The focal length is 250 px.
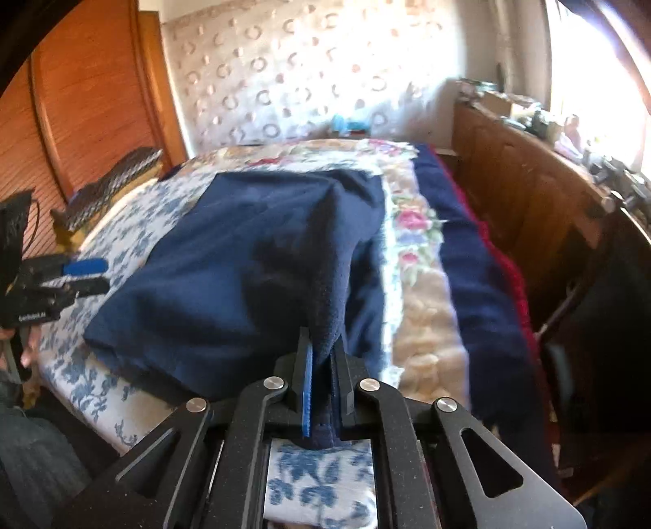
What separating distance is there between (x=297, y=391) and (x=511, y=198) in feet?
4.95

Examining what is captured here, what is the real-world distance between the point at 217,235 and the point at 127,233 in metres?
0.26

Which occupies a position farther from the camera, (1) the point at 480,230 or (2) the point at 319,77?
(2) the point at 319,77

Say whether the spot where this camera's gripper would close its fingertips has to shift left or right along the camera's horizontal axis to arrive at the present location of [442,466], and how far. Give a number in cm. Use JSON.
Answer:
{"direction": "right", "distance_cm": 3.3}

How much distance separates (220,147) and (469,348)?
2457 millimetres

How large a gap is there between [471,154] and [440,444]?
2.00m

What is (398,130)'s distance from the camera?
1.80 meters

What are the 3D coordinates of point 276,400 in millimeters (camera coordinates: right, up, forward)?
(-13, -41, 71)

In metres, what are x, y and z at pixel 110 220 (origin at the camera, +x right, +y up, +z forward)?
(-0.464, 0.110, 0.409)

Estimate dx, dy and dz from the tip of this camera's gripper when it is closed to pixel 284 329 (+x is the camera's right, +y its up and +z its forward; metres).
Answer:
(-0.023, -0.002, 0.027)

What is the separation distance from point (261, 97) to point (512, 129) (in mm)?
1878

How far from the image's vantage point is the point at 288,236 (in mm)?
215

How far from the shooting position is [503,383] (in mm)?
338

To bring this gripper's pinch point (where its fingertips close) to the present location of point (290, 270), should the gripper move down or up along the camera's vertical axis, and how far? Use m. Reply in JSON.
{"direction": "up", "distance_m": 0.036}

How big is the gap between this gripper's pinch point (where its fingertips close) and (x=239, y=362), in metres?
0.06

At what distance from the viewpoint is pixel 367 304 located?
182mm

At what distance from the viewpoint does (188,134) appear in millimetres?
1963

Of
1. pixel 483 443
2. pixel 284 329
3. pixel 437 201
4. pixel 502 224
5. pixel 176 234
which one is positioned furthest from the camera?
pixel 502 224

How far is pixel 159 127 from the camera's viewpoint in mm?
1095

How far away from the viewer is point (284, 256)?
0.653ft

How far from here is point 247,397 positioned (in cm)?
6.8

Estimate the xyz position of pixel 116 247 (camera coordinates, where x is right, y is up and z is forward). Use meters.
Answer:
(-0.345, 0.037, 0.323)

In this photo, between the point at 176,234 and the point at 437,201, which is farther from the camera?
the point at 437,201

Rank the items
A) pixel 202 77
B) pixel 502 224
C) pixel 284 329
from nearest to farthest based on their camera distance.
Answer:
1. pixel 284 329
2. pixel 502 224
3. pixel 202 77

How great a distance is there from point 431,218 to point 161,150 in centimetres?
79.5

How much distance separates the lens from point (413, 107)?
1.62 m

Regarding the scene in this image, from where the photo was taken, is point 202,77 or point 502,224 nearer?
point 502,224
